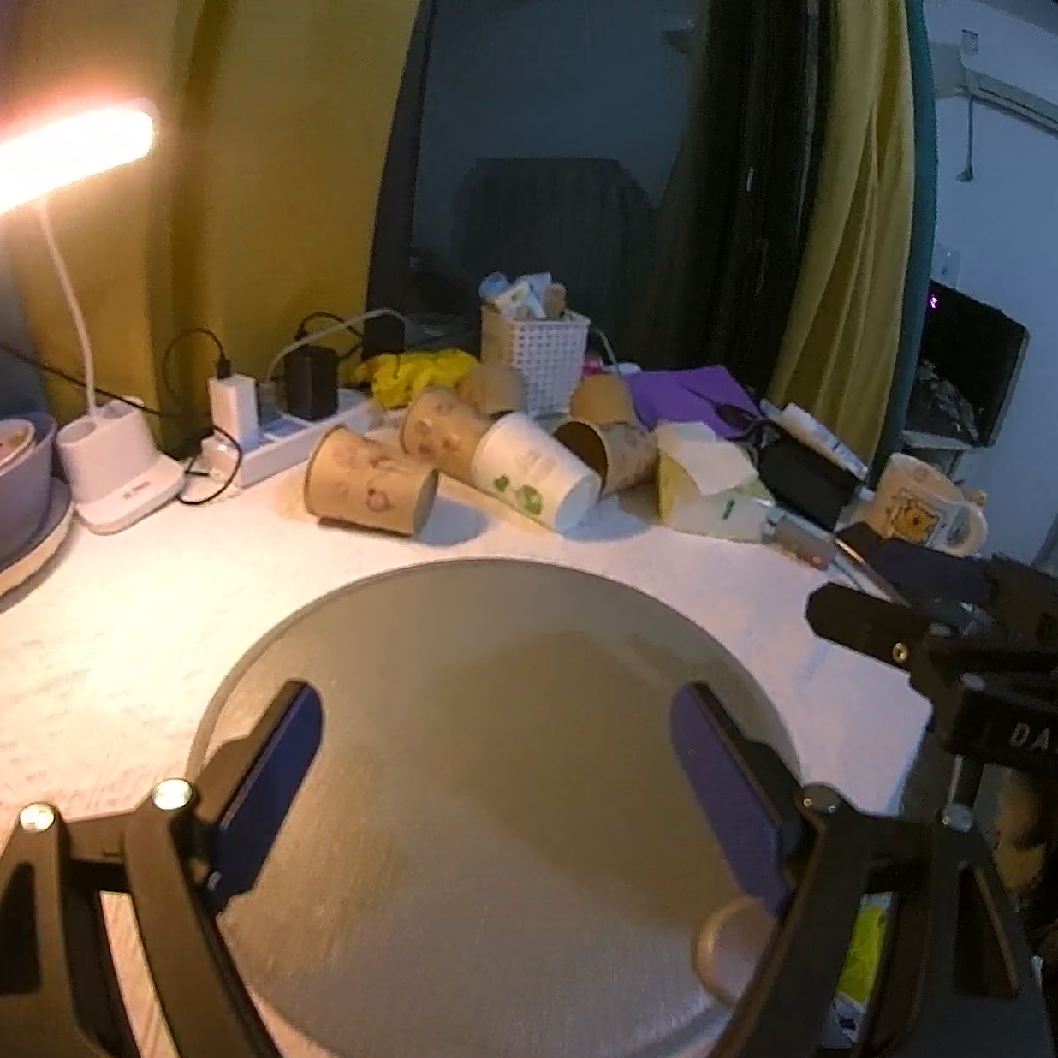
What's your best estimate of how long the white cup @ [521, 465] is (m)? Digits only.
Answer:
0.097
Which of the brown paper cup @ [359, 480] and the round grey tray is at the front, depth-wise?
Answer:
round grey tray
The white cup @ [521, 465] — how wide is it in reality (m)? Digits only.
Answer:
0.060
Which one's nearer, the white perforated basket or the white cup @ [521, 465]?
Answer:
white cup
